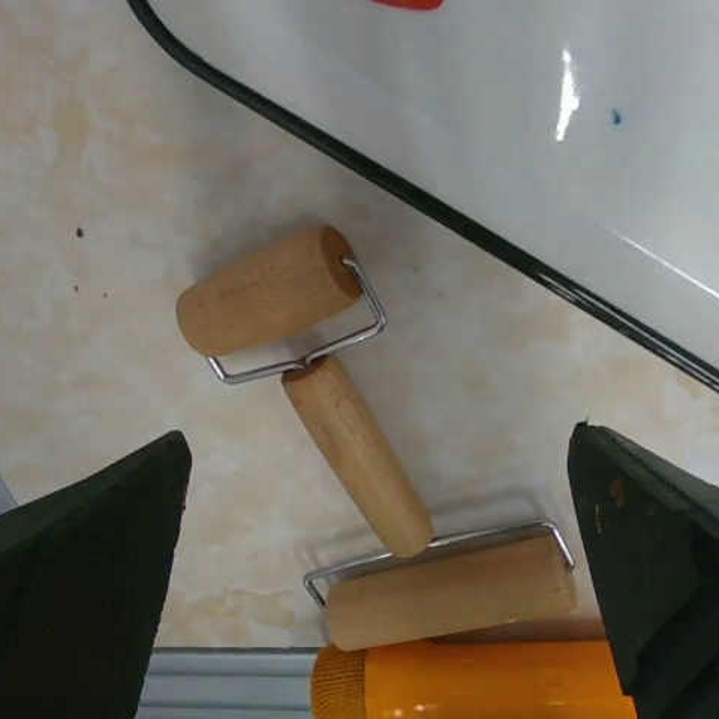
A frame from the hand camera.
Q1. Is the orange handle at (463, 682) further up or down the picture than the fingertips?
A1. down

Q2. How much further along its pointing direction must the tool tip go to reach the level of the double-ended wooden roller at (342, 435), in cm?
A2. 4.8cm

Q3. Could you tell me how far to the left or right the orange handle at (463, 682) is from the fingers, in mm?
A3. right 34mm

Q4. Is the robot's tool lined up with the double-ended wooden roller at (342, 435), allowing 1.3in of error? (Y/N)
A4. N

